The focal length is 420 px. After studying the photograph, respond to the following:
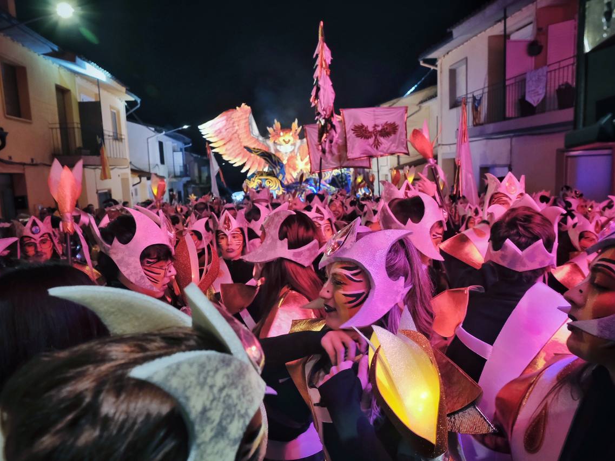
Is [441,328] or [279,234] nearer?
[441,328]

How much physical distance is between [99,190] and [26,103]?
5.94m

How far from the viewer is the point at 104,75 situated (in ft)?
62.8

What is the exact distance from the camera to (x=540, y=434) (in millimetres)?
1545

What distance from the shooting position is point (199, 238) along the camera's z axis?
15.6ft

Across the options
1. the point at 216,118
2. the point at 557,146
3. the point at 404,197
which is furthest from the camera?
the point at 216,118

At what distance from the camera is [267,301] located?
109 inches

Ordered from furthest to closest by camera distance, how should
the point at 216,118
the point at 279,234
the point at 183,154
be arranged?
the point at 183,154 > the point at 216,118 > the point at 279,234

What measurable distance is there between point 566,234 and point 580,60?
4.02 metres

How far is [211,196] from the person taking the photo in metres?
15.4

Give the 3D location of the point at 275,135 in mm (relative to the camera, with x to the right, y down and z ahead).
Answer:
(-2019, -5920, 26208)

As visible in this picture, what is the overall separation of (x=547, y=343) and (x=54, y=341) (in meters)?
2.23

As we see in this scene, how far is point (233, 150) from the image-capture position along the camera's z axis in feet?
79.3

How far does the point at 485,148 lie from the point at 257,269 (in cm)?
1643

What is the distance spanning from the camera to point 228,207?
9.51 meters

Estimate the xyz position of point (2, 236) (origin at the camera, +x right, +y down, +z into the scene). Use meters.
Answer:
(-3.92, 0.08, 5.46)

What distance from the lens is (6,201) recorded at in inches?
521

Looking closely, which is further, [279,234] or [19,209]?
[19,209]

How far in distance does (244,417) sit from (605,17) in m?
1.46

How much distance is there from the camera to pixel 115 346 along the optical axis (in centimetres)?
80

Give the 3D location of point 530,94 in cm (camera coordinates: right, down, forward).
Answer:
(704, -430, 1323)

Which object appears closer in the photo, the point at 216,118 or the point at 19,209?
the point at 19,209

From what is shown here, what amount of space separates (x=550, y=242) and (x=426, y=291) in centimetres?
120
